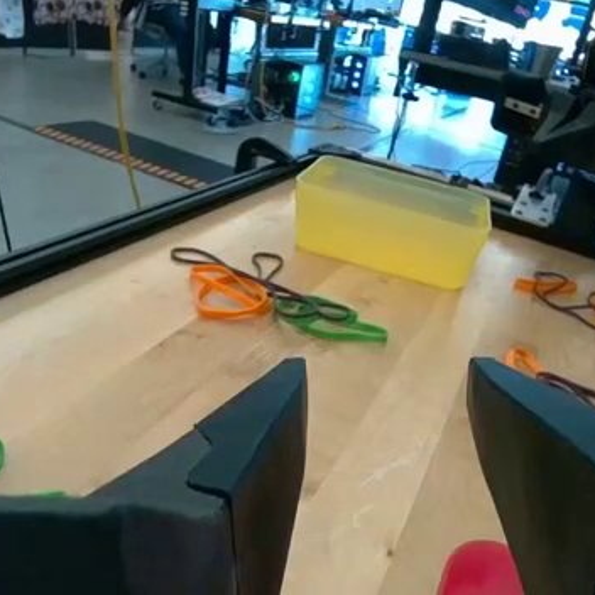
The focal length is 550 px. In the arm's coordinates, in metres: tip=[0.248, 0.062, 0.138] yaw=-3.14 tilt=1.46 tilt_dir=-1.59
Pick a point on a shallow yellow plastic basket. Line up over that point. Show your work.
Shallow yellow plastic basket: at (387, 220)
Spot straight below the gripper: below the image
Offset right in the image ≈ 0.051 m
Offset up in the image ≈ 0.391 m
Image right, in the arm's axes = (cos(yaw), sin(yaw)) = (cos(-3.14), sin(-3.14)) = (-1.000, -0.002)
Image up, in the arm's axes = (-sin(yaw), cos(yaw)) = (0.002, -1.000)
Move = offset right * image right + offset up * image up = 0.051 * (-1.000, -0.002) + 0.391 * (0.002, -1.000) = (-0.050, -0.391) m
Target = tip + move = (0.248, 0.062) + (-0.050, -0.391) = (0.198, -0.329) m
Distance to move = sqrt((-0.050)^2 + (-0.391)^2) = 0.394 m
Lined up before the move (within 0.02 m)? 0.394 >= 0.02, so no
